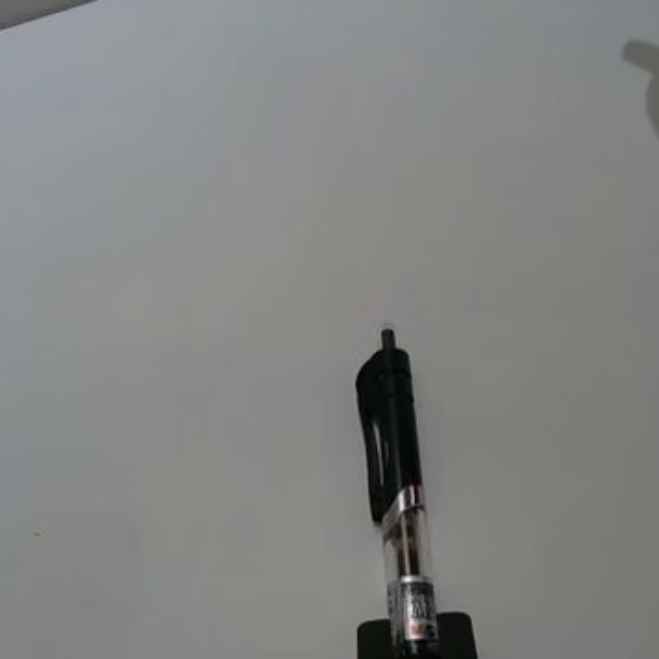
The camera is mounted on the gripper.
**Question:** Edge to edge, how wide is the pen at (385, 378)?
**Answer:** 1.4 centimetres.

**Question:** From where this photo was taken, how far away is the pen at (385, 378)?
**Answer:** 20.0 centimetres.

